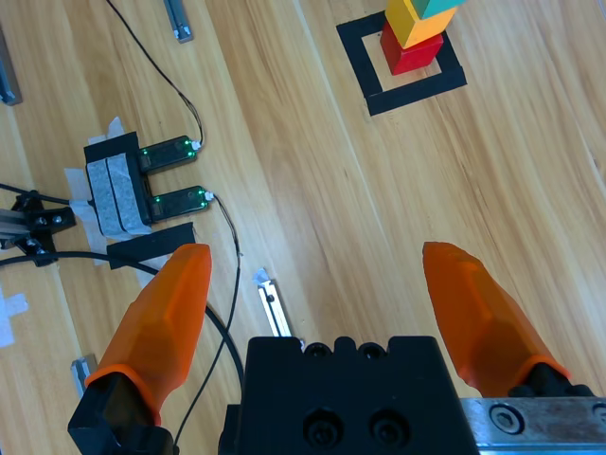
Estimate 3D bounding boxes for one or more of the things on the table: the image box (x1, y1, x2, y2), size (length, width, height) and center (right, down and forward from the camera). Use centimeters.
red cube: [381, 21, 443, 76], [4.1, 4.0, 4.3], [10.0, -17.4, 35.3] cm

